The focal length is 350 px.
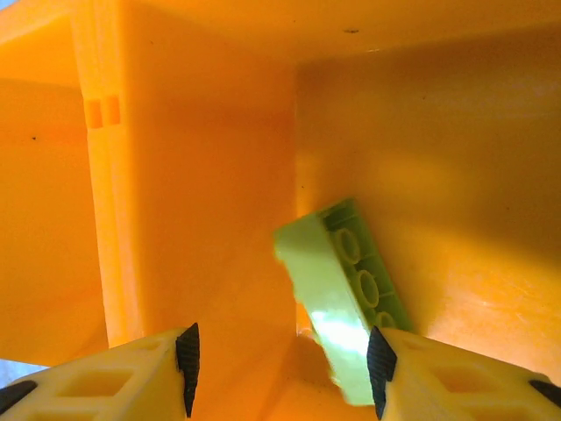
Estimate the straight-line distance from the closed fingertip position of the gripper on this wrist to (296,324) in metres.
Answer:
0.063

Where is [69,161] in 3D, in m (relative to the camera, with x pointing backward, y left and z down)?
(-0.182, 0.112, -0.028)

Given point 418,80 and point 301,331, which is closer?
point 418,80

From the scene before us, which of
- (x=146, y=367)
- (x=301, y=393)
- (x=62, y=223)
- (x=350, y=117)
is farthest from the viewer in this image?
(x=62, y=223)

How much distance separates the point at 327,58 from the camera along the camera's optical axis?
0.126 m

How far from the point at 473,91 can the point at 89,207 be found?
19.1cm

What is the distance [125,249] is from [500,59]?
0.120 m

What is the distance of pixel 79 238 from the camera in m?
0.188

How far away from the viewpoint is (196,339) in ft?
0.298

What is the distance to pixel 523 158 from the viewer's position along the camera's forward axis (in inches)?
4.06

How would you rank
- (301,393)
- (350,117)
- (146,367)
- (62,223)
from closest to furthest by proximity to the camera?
(146,367) < (350,117) < (301,393) < (62,223)

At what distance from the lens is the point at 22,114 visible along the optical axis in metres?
0.161

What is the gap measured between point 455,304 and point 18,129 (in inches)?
8.00

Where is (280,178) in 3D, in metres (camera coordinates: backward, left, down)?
(-0.135, 0.000, -0.014)

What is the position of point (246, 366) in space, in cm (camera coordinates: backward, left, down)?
(-12.5, 1.2, 5.5)

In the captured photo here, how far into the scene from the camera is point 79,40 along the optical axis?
0.281 ft

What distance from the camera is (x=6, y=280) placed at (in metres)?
0.163

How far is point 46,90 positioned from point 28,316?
0.112 meters

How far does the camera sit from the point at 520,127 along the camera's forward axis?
102 mm

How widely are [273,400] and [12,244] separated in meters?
0.142

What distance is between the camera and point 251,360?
127 millimetres

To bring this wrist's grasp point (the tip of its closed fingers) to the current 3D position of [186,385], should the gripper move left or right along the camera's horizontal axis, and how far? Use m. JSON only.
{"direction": "left", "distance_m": 0.024}

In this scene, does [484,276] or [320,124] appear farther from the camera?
[320,124]

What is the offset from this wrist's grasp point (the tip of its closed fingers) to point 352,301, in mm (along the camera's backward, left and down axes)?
(-13, -22, -8)

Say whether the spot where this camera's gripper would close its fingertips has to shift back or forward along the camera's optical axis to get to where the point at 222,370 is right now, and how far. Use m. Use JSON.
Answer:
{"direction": "forward", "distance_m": 0.020}

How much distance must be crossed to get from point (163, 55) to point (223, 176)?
0.122ft
